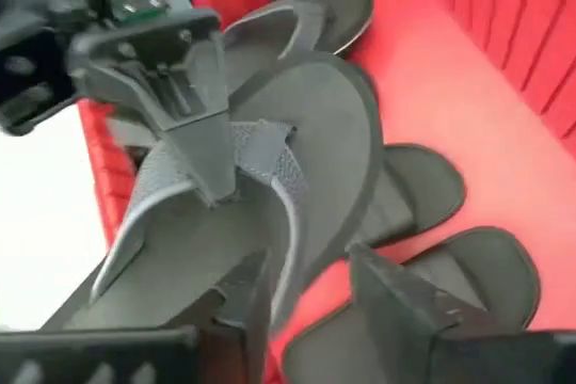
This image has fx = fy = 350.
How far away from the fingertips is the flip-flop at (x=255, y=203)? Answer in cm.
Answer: About 6.1 centimeters from the flip-flop at (x=255, y=203).
